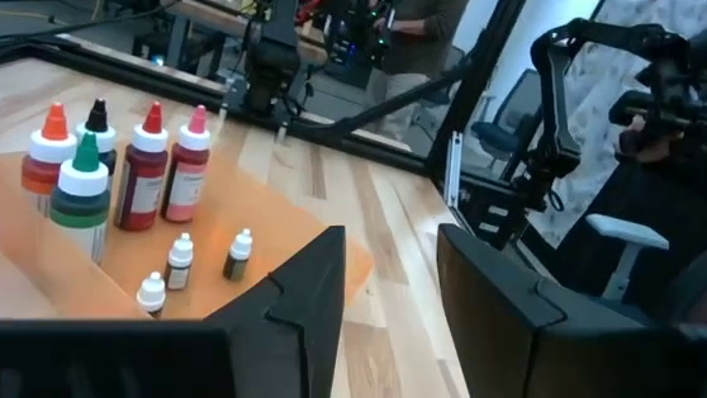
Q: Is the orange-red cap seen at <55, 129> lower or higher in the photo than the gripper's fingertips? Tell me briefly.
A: The orange-red cap seen at <55, 129> is higher in the photo.
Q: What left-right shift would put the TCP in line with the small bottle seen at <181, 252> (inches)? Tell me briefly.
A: Roughly 6.0 in left.
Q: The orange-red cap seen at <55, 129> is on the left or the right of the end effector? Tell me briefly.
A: Pretty sure it's left.
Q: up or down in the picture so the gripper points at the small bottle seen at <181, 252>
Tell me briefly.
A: Needs to go down.
